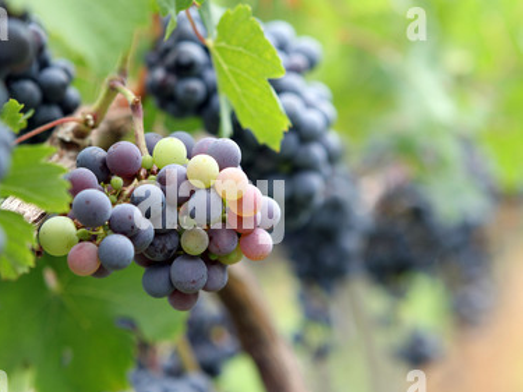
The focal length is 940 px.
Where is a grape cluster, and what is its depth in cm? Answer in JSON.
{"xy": [162, 216], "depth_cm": 30.4}
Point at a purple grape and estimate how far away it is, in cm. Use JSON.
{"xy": [92, 208], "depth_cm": 29.5}
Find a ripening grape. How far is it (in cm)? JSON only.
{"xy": [57, 236], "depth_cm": 30.5}
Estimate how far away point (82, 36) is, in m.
0.28
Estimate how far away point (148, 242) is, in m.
0.30
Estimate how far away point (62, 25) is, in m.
0.27
